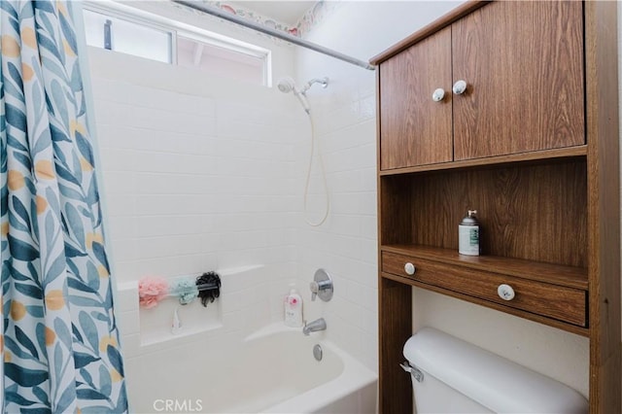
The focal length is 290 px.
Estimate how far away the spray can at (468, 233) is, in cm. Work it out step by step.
Edge pixels: (469, 210), (468, 256)
Physical size ≈ 14.0 cm
Apparent size = √((469 − 468)² + (256 − 210)²) = 46 px
Depth = focal length × physical size ÷ apparent size = 290 × 14.0 ÷ 46 = 88.3 cm
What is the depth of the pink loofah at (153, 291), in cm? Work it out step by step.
Edge pixels: (150, 277), (150, 308)
Physical size ≈ 16.6 cm
Apparent size = 308 − 277 = 31 px
Depth = focal length × physical size ÷ apparent size = 290 × 16.6 ÷ 31 = 155.3 cm
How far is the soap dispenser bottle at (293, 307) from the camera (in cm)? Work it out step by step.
Edge pixels: (292, 287), (294, 327)
Physical size ≈ 26.2 cm
Apparent size = √((294 − 292)² + (327 − 287)²) = 40 px
Depth = focal length × physical size ÷ apparent size = 290 × 26.2 ÷ 40 = 189.9 cm
